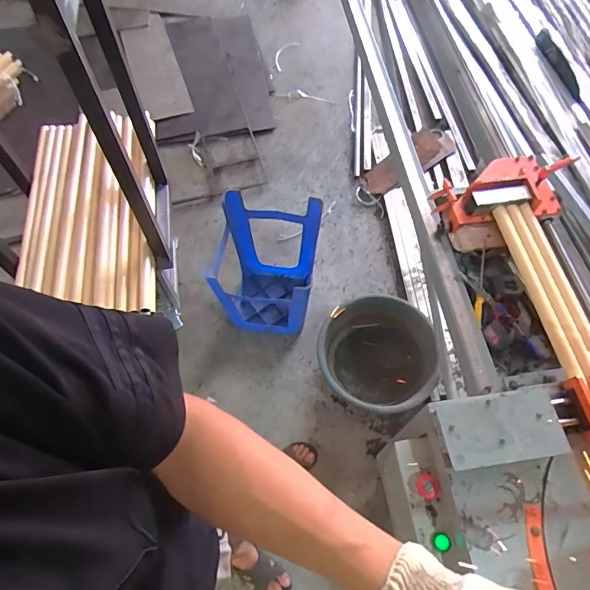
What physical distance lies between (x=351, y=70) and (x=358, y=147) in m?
0.729

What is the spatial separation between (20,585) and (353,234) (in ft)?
5.842

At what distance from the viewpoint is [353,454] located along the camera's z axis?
5.009 ft

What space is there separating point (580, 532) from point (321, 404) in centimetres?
95.5

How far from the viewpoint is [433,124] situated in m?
2.250

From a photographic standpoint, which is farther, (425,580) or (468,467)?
(468,467)

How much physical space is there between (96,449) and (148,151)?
4.261ft

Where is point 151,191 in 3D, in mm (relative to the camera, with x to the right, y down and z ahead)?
(-480, -346, 1448)

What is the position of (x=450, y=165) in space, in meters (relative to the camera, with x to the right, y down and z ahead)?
(0.754, -0.625, 2.100)

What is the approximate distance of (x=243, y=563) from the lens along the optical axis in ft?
4.065

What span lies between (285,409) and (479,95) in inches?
69.59

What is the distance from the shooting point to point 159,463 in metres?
0.352

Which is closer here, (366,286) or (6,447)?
(6,447)

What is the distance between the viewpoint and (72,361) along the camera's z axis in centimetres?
26.4

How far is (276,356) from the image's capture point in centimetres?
164.1

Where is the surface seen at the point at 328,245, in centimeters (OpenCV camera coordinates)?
(14.6, -21.2, 186.1)

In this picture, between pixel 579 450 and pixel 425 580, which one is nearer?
pixel 425 580

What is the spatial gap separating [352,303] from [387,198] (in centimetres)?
61.5

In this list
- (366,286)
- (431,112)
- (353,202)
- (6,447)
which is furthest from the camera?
(431,112)

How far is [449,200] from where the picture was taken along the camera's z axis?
1062 mm

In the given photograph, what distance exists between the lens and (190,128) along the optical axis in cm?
233.6

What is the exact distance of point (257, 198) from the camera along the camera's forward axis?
2.032m

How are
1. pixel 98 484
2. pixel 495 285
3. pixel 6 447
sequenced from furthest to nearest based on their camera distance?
pixel 495 285, pixel 98 484, pixel 6 447
